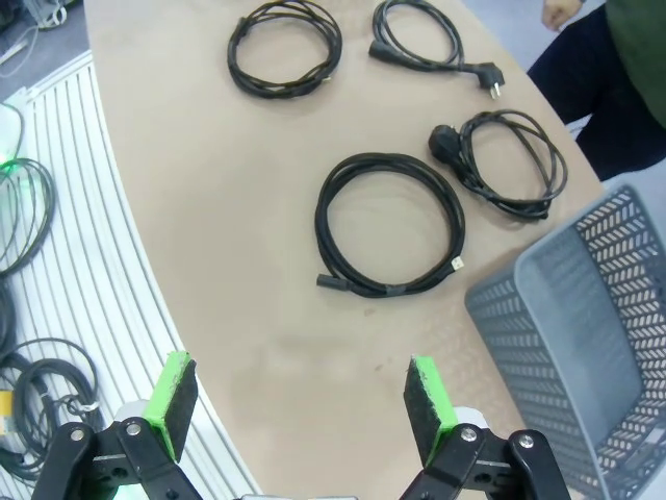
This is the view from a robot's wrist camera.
point [32, 302] depth estimate:
0.50 meters
spatial distance point [652, 179] to point [32, 302]:
2.63 meters
point [139, 226] z-depth:
0.39 meters
point [652, 179] camera range:
1.57 meters
point [15, 229] vs point [158, 150] farther:
point [15, 229]
depth at point [413, 43]:
0.48 meters
point [136, 338] observed depth:
0.50 meters
line length point [413, 43] to point [15, 229]:
0.75 meters
